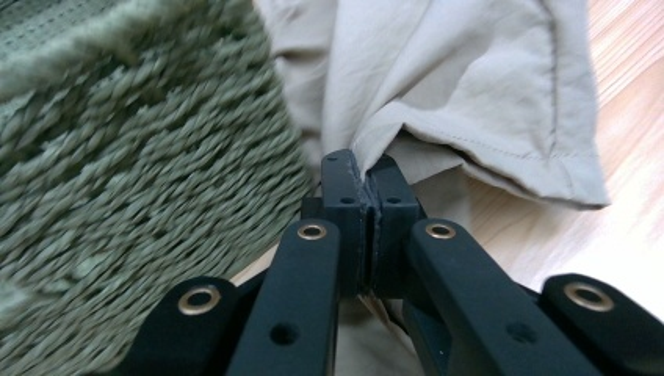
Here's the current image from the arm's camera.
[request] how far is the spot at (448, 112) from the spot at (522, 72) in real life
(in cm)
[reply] Close to 3.7cm.
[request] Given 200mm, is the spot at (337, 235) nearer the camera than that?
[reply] yes
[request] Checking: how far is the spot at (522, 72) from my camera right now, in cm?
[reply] It's about 14.7cm away.
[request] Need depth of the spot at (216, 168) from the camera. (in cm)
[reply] 11.3cm.
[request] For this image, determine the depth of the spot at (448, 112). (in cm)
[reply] I'd say 14.7cm.
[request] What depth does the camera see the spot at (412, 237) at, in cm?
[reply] The camera is 7.8cm from the spot at (412, 237).
